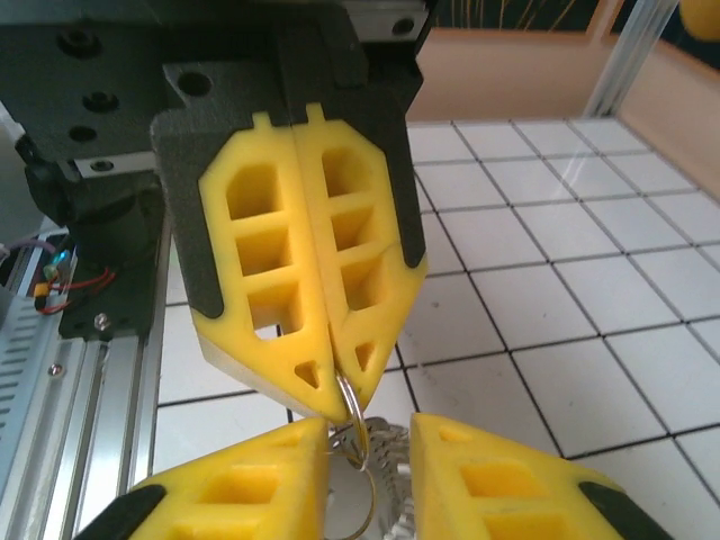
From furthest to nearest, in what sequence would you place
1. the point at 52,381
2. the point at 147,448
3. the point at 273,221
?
the point at 52,381 → the point at 147,448 → the point at 273,221

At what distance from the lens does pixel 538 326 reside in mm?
424

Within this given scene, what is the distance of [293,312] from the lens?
0.313 ft

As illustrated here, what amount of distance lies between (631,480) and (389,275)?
34.5 centimetres

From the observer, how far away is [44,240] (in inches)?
17.47

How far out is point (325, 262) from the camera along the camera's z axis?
8.9cm

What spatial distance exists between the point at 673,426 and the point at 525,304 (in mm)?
156

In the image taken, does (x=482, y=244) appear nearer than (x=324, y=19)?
No

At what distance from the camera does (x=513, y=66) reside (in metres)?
0.718

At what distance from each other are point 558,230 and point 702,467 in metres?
0.277

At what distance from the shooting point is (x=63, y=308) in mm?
381

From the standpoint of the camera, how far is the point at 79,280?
39.9 centimetres

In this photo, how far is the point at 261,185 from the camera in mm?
90

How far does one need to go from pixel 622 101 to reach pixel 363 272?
2.899ft

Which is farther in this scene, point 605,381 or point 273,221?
point 605,381

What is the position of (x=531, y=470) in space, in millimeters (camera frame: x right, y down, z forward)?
(26, 30, 67)

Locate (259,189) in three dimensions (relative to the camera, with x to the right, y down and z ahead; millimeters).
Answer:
(-21, -17, 91)
